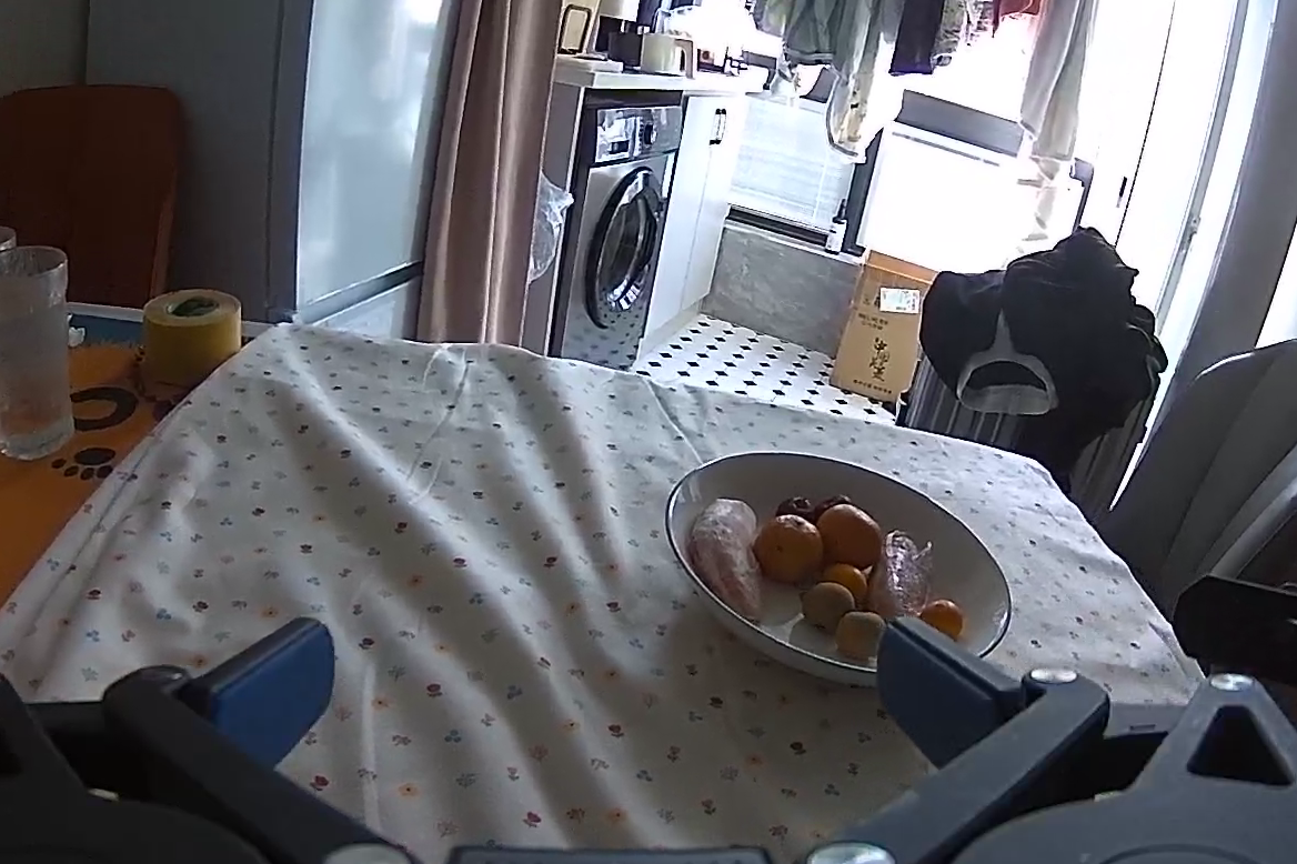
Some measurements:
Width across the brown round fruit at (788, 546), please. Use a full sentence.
To grasp the brown round fruit at (788, 546), the gripper must open about 1.5 inches.

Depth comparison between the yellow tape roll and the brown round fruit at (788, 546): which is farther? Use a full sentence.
Of the yellow tape roll and the brown round fruit at (788, 546), the more remote from the camera is the yellow tape roll.

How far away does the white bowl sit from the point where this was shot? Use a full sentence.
The picture puts the white bowl at a depth of 20.3 inches.

